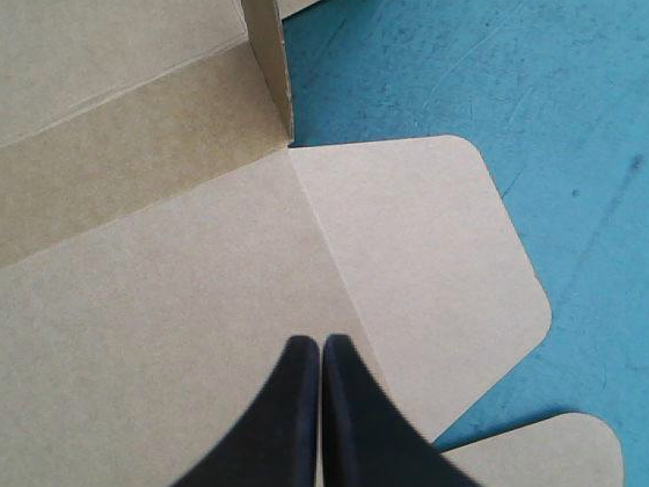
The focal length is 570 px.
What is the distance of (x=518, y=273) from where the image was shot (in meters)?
0.324

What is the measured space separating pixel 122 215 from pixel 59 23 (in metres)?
0.142

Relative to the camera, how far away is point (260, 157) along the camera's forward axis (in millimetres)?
347

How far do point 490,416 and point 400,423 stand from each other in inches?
9.86

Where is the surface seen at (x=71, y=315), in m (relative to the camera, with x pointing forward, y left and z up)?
(0.343, 0.152, -0.043)

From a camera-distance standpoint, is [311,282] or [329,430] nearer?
[329,430]

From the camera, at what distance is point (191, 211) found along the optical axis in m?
0.347

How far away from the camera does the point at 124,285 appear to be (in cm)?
34.4

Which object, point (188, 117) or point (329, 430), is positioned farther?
point (188, 117)

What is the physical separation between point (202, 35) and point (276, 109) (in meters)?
0.072

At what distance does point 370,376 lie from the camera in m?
0.098

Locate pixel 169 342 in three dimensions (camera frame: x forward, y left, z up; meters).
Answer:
(0.336, 0.091, -0.058)

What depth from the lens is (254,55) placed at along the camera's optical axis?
14.13 inches

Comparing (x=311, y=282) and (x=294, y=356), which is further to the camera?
(x=311, y=282)

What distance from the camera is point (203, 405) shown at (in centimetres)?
32.9

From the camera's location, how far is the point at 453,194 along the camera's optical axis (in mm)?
334

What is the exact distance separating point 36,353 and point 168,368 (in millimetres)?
82

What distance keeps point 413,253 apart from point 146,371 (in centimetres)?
16.9

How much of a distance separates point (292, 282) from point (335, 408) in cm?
24.5

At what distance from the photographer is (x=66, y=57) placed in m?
0.372

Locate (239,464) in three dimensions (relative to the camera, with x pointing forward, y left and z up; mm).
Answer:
(74, 11, -28)
